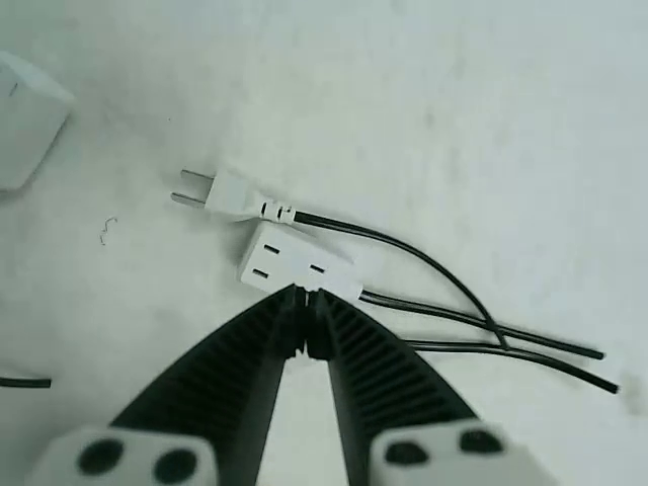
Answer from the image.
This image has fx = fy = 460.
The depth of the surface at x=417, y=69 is 209mm.
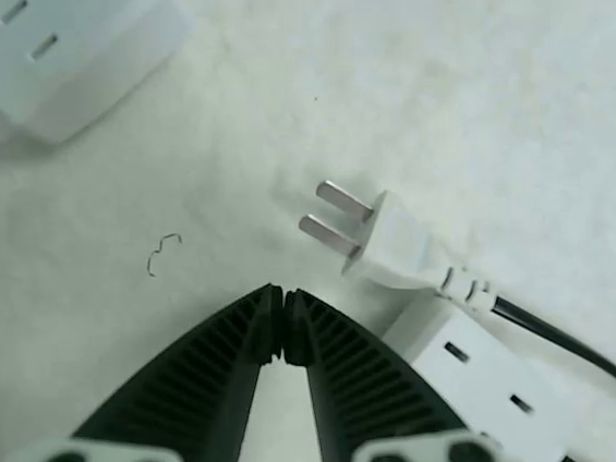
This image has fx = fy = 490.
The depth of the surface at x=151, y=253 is 137mm.
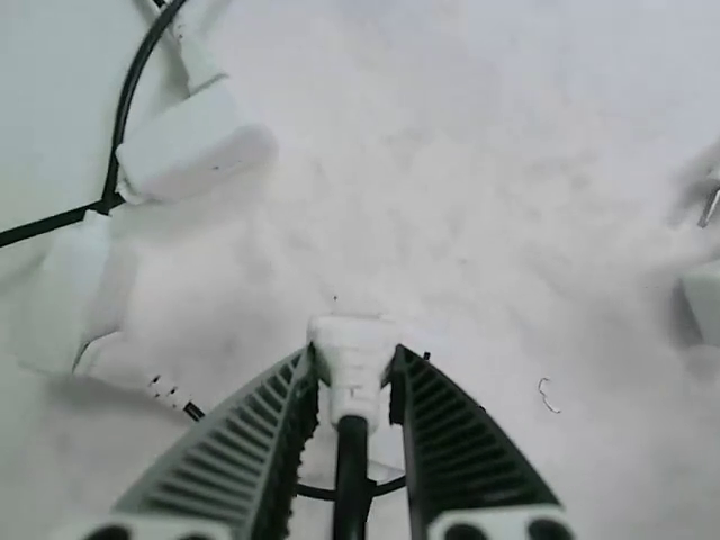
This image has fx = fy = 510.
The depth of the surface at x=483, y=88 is 196mm.
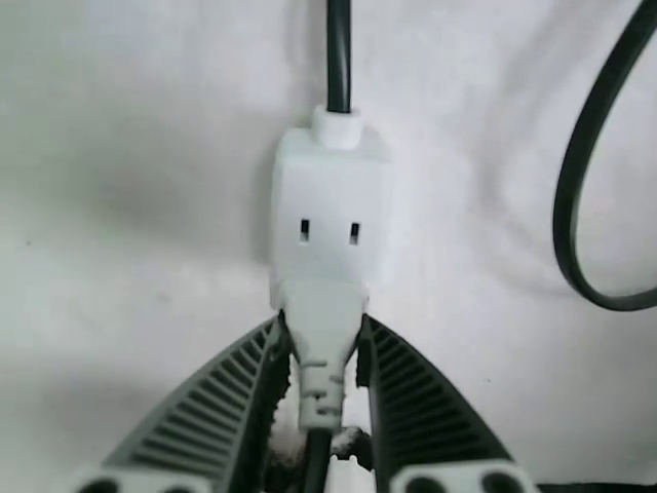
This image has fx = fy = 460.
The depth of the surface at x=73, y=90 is 136mm.
